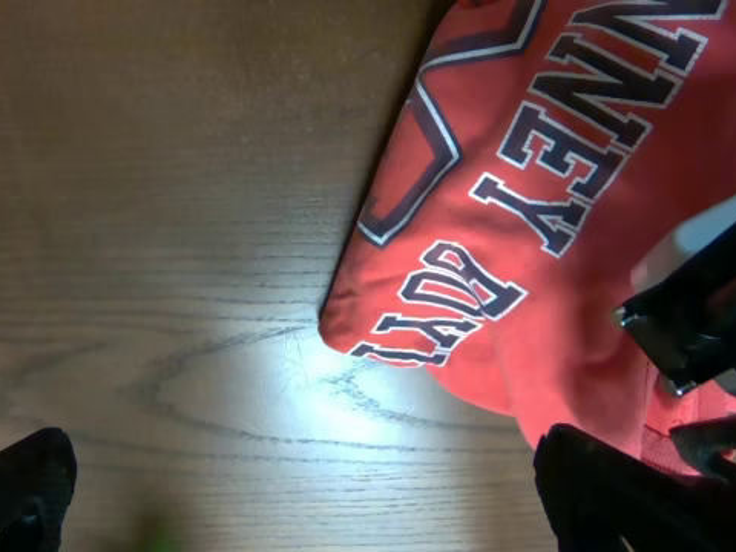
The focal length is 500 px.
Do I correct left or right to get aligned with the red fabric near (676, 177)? Right.
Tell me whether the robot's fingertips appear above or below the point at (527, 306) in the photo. Below.
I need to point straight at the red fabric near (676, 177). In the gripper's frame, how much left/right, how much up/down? 14.7 centimeters right and 2.2 centimeters up.
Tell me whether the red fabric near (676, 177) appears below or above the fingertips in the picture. Above.
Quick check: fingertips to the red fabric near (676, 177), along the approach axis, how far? 12.2 centimeters.
